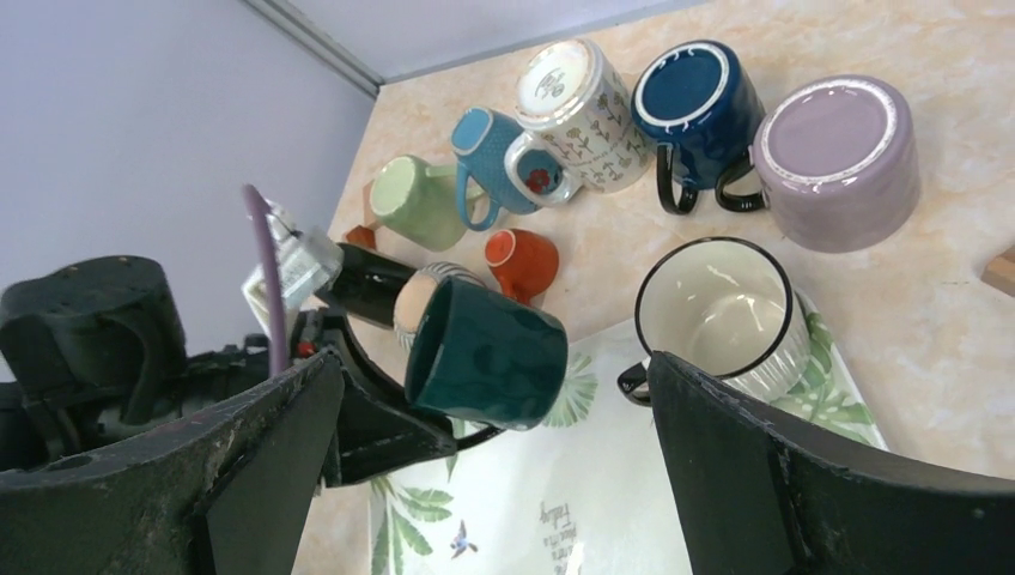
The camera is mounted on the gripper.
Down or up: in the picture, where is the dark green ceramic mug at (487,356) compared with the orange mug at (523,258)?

down

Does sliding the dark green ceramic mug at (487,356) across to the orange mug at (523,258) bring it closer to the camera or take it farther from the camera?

farther

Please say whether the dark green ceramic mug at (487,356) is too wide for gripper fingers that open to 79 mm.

yes

